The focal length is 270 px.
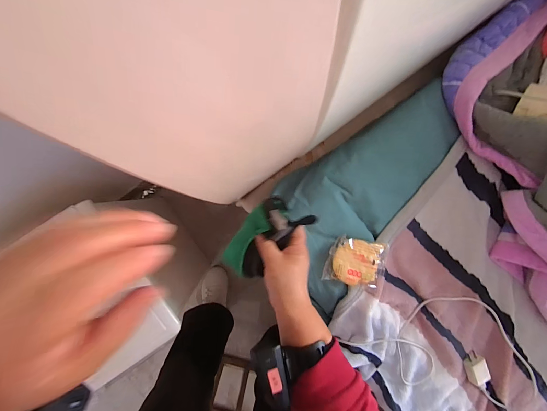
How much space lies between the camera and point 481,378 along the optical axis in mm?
482

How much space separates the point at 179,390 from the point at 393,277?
1.621 ft

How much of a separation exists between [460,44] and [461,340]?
1.758ft

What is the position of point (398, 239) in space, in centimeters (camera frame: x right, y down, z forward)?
(21.8, 5.7, 45.3)

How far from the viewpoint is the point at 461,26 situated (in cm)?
42.2

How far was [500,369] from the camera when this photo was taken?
46.9 centimetres

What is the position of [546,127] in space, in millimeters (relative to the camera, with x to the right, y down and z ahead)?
(378, -108, 352)

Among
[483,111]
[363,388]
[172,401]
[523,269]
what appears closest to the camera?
[363,388]

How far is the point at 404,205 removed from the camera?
450mm

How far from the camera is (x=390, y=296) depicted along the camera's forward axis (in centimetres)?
45.3

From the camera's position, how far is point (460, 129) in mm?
434

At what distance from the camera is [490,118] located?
39.8 centimetres

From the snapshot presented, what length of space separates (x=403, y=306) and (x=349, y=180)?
242 mm

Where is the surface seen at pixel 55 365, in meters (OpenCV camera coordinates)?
(-0.104, 0.076, 0.131)

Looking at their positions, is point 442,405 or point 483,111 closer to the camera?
point 483,111

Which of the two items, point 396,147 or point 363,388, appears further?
point 396,147

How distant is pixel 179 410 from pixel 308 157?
57.2cm

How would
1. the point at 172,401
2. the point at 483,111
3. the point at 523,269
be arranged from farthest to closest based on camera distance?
1. the point at 172,401
2. the point at 523,269
3. the point at 483,111

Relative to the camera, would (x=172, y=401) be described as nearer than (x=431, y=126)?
No

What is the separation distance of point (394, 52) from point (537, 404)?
0.690m

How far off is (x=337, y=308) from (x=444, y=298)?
199mm

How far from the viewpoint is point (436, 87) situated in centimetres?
44.6

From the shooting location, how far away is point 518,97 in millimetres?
404
